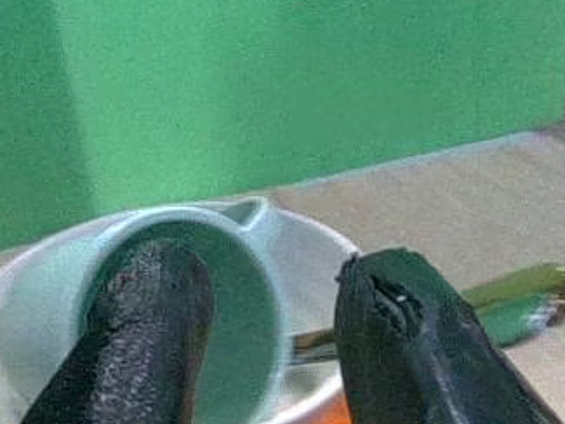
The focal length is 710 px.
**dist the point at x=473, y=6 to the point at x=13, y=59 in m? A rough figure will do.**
0.32

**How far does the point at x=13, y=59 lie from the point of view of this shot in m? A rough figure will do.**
0.42

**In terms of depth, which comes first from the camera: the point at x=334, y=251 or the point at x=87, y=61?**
point at x=334, y=251

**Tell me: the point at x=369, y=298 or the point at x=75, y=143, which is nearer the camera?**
point at x=369, y=298

